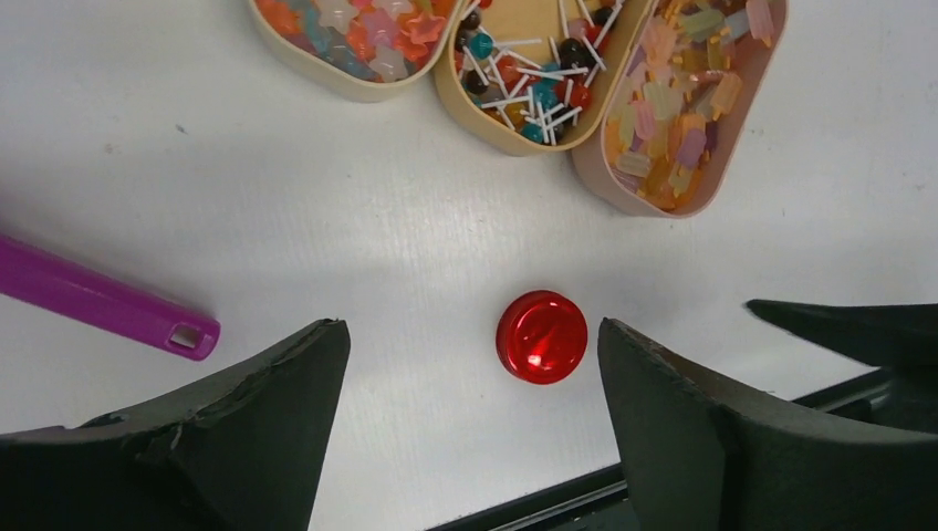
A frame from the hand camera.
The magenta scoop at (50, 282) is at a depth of 21.5 centimetres.
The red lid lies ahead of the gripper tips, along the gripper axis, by 9.6 centimetres.
